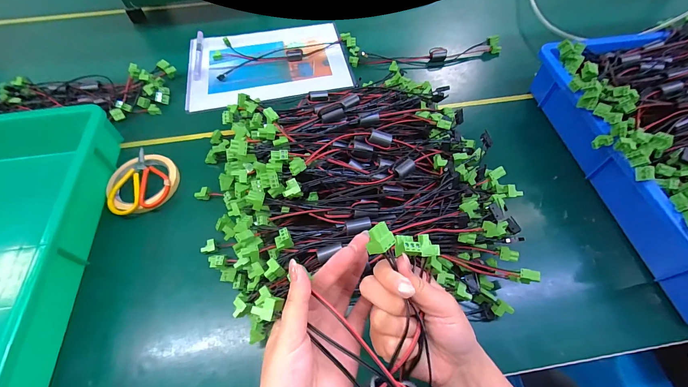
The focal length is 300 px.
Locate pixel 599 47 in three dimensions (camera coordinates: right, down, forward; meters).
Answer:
(0.417, -0.239, 0.493)

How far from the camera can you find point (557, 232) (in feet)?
1.344

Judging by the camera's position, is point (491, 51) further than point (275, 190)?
Yes

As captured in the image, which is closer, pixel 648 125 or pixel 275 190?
pixel 275 190

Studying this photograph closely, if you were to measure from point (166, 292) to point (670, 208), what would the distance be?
58.7cm

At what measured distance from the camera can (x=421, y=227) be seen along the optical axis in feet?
1.158

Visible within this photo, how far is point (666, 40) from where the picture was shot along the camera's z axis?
478 mm

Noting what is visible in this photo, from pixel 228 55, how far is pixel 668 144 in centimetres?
70.0

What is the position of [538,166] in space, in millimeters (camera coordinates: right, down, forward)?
(296, -42, 459)

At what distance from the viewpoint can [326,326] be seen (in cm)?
23.4

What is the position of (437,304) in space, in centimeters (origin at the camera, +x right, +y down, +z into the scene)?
(6.7, 7.9, 21.5)

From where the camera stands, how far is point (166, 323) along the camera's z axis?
1.170 feet

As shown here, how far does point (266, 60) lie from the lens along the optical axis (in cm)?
60.4

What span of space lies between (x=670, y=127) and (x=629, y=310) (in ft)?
0.791

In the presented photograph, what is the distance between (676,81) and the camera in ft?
1.308

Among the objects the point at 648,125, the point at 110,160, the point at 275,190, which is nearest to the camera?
the point at 275,190

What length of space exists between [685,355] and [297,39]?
96.2cm

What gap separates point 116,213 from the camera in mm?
415

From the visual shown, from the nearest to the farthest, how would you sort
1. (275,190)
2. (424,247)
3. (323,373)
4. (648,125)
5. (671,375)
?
(323,373), (424,247), (275,190), (648,125), (671,375)

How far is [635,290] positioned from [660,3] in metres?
0.988

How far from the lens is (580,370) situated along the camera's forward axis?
62.3 centimetres

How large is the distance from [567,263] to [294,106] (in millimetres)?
426

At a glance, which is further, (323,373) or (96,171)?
(96,171)
